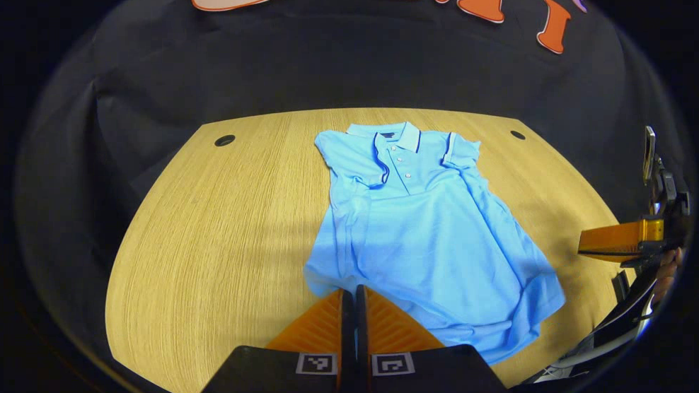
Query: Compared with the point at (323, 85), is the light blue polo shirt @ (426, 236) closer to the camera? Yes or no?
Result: Yes.
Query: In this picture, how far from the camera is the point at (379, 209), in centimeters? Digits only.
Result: 32.3
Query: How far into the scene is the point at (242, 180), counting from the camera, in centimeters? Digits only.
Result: 38.5
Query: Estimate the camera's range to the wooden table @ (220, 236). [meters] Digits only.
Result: 0.292
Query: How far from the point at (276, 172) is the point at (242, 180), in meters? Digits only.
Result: 0.068
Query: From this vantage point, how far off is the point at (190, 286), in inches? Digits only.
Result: 8.9
